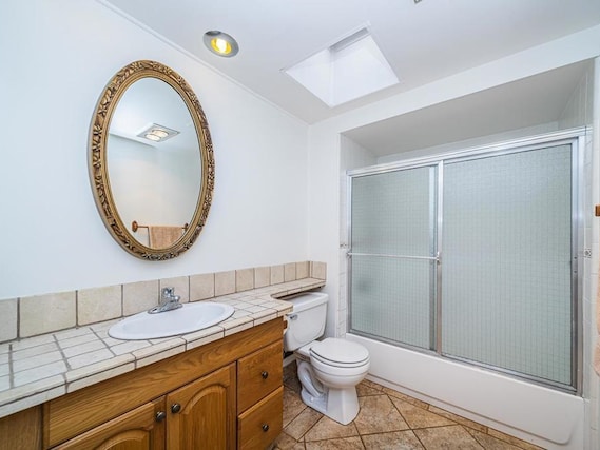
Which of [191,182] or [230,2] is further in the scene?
[191,182]

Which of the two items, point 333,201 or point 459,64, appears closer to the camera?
point 459,64

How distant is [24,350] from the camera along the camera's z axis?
886 mm

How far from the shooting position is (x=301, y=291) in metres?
1.92

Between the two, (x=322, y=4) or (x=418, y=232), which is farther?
(x=418, y=232)

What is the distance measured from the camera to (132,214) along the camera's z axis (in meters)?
1.25

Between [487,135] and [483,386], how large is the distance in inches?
80.0

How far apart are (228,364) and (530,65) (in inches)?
88.4

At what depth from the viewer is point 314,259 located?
229cm

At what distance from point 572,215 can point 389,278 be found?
3.85 feet

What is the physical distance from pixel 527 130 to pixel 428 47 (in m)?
1.37

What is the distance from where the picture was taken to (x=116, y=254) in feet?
4.00

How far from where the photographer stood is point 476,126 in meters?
1.99

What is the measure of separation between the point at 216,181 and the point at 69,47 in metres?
0.84

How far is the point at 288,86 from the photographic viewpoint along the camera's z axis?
5.85ft

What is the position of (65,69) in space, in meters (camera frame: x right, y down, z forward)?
(-0.98, -0.66, 1.10)

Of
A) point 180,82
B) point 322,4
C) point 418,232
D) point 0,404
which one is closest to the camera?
point 0,404

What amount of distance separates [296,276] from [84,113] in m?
1.68

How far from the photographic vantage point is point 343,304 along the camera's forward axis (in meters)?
2.18

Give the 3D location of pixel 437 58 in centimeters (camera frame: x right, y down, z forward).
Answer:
(84, -101, 144)

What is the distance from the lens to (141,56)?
1.32 metres

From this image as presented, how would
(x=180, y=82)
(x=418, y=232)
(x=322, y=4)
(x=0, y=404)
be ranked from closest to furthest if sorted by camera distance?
(x=0, y=404)
(x=322, y=4)
(x=180, y=82)
(x=418, y=232)

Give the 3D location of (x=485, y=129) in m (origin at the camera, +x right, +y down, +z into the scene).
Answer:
(1.60, -0.82, 2.03)
